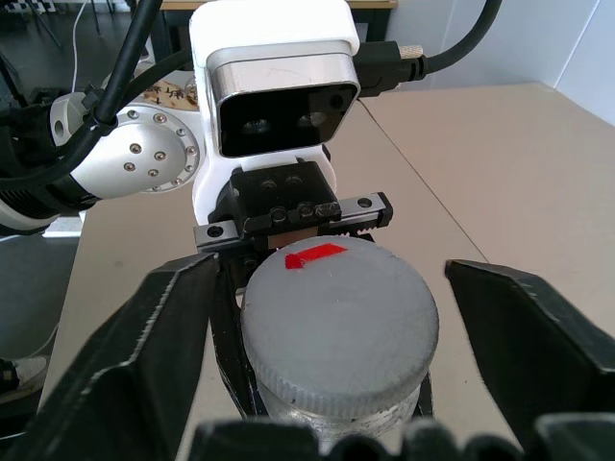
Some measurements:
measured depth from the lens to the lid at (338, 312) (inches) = 4
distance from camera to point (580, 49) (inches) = 27
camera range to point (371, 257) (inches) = 4
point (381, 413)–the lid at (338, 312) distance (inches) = 1
